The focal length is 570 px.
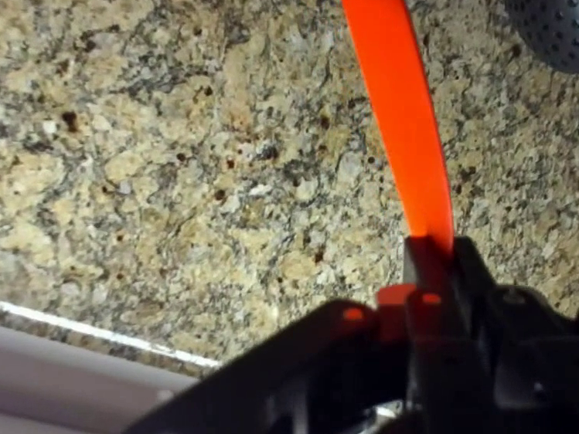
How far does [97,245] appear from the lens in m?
0.351

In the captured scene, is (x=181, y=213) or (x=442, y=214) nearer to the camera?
(x=442, y=214)

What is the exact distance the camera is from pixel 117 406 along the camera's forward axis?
349mm

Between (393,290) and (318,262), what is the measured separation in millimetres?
247

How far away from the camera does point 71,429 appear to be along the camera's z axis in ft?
1.054

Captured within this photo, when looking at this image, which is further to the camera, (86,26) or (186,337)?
(186,337)

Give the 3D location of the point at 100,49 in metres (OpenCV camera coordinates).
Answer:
(-0.106, -0.094, 0.328)

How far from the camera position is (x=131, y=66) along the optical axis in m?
0.333

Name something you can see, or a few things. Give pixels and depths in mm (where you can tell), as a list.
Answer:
- granite wall (144, 127): 343 mm
- orange ladle (399, 98)

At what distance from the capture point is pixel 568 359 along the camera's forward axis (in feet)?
0.313

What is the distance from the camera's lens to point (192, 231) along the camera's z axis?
36.3 cm

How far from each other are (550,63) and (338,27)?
13.2 cm

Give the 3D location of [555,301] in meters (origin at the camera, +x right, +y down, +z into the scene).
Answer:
(0.216, 0.069, 0.447)

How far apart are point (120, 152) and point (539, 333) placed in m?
0.284

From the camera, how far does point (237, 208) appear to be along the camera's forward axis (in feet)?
1.206

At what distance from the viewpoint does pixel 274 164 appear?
36.7 cm

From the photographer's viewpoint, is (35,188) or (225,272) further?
(225,272)

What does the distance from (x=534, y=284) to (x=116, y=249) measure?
1.028 feet
